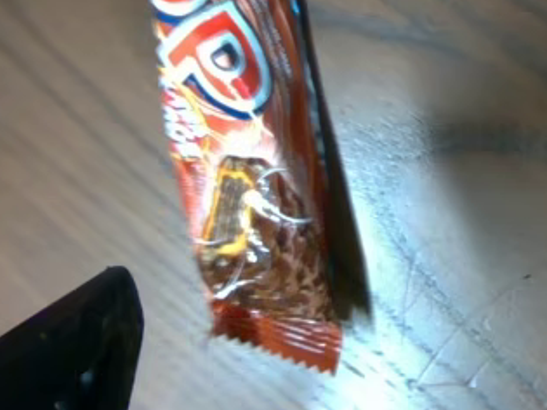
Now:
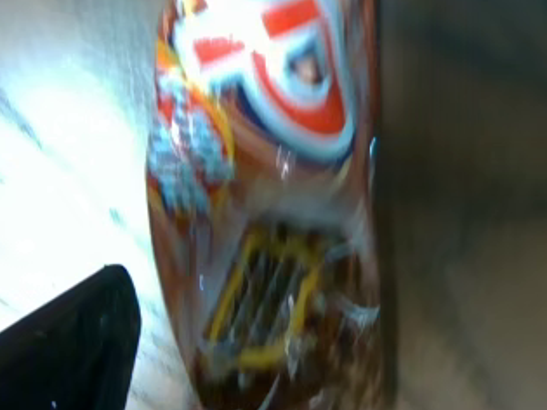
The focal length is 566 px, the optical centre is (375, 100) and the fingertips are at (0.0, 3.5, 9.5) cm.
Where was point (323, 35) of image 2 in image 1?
[235, 36]
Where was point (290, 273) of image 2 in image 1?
[240, 192]
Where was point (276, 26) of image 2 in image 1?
[197, 41]
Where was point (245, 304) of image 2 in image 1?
[222, 213]
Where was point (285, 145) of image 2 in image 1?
[224, 109]
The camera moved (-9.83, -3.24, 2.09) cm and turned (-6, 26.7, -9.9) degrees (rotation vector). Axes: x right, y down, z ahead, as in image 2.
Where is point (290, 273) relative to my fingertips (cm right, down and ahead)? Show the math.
In image 1: (240, 192)
Lens distortion: small
With the camera's turn undone = (240, 192) rotated by (6, -26.7, 9.9) degrees = (-111, 90)
Parallax in x = -111 - 290 = -401 px
Pixels from centre = -111 - 375 = -486 px
Depth = (focal length * move right - pixels from centre * move ahead) / parallax = (566 * (-9.83) - (-486) * 2.09) / (-401) = (-5563.78 - (-1015.74)) / (-401) = -4548.04 / (-401) = 11.3 cm
Right of the camera = (x - centre x) * depth / focal length = (290 - 375) * 11.3 / 566 = -1.7 cm
Down from the camera = (y - centre y) * depth / focal length = (273 - 100) * 11.3 / 566 = 3.5 cm
Offset = (right, down, depth) - fingertips = (-1.7, 3.5, 11.3) - (0.0, 3.5, 9.5) = (-1.7, 0.0, 1.8) cm
Between the fingers? no
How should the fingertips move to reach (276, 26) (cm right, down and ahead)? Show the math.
In image 1: (197, 41)
Lens distortion: small
With the camera's turn undone = (197, 41) rotated by (6, -26.7, 9.9) degrees = (-157, -119)
Parallax in x = -157 - 276 = -433 px
Pixels from centre = -157 - 375 = -532 px
Depth = (focal length * move right - pixels from centre * move ahead) / parallax = (566 * (-9.83) - (-532) * 2.09) / (-433) = (-5563.78 - (-1111.88)) / (-433) = -4451.9 / (-433) = 10.3 cm
Right of the camera = (x - centre x) * depth / focal length = (276 - 375) * 10.3 / 566 = -1.8 cm
Down from the camera = (y - centre y) * depth / focal length = (26 - 100) * 10.3 / 566 = -1.3 cm
Offset = (right, down, depth) - fingertips = (-1.8, -1.3, 10.3) - (0.0, 3.5, 9.5) = (-1.8, -4.8, 0.8) cm
Between the fingers? no
